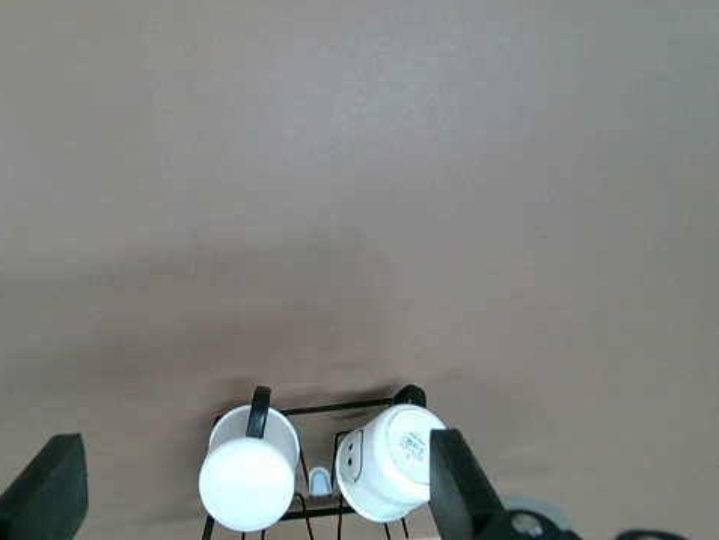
Question: How much is the width of the cup located at (255, 445)?
Answer: 7.9 cm.

